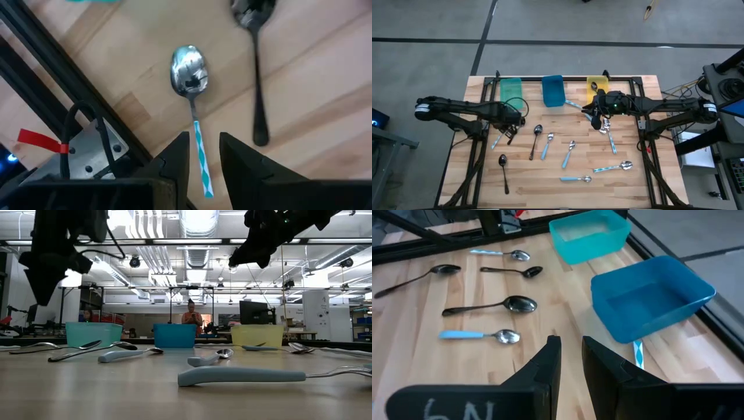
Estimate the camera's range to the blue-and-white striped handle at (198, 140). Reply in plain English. Looks like 8.2 inches.
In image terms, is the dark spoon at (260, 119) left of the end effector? No.
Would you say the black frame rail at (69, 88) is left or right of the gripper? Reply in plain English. From what I can see, left.
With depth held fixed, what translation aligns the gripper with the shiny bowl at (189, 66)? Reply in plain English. The move is 0.4 inches left and 1.2 inches up.
